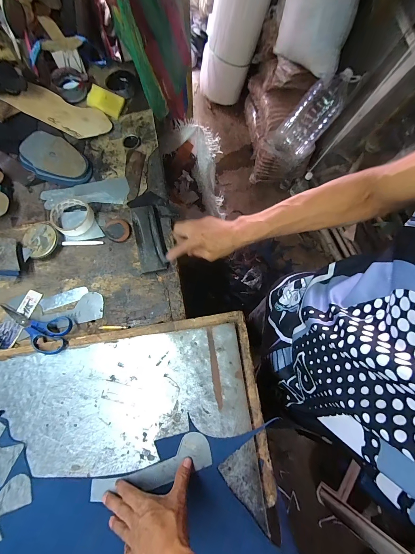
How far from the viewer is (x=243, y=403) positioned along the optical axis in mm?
427

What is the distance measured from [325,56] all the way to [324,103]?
19.8 centimetres

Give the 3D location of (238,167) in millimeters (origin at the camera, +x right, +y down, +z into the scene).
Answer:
(208, -738, 1661)

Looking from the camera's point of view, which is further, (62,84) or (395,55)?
(395,55)

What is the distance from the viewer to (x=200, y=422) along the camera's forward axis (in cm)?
42.5

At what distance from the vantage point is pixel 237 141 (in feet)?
5.463

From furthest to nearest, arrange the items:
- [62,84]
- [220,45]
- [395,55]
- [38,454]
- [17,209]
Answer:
1. [220,45]
2. [395,55]
3. [62,84]
4. [17,209]
5. [38,454]

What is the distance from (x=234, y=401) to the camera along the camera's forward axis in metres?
0.429

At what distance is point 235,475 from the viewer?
0.407 meters

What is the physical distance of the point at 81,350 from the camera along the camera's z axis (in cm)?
46.1

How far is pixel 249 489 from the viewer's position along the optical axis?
1.314 feet

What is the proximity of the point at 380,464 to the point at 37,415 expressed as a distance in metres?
0.515

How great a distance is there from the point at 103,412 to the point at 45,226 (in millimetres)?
392

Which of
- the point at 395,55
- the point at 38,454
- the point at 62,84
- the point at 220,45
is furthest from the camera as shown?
the point at 220,45

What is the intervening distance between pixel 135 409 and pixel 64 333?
0.198 m

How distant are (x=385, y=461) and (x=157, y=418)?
0.327 meters

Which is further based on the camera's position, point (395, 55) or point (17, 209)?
point (395, 55)

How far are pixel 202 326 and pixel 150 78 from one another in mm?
608

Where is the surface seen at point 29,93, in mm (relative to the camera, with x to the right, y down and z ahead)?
(-429, -443, 597)

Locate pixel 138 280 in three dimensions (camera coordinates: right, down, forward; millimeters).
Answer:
(-145, 8, 517)

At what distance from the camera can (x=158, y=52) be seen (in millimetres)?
605

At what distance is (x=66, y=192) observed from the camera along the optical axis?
1.936 feet

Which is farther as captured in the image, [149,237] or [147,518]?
[149,237]
